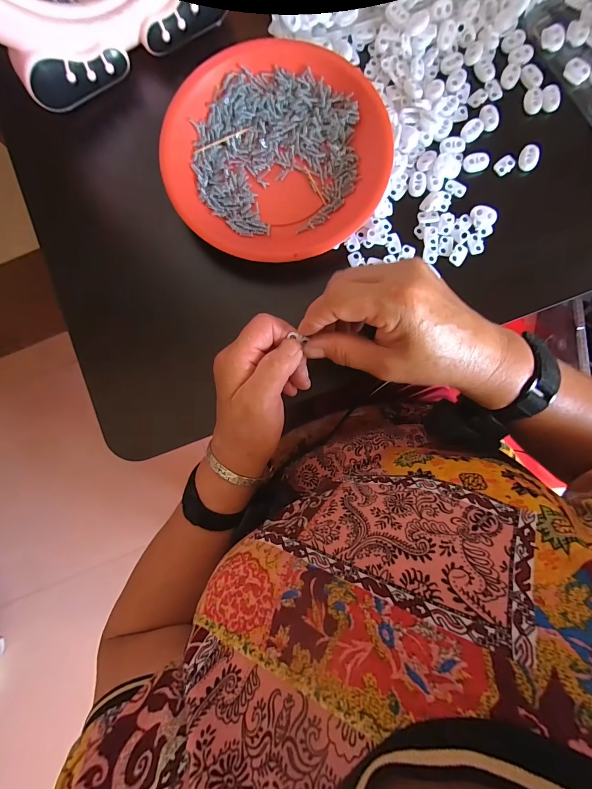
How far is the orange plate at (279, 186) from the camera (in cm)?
30.8
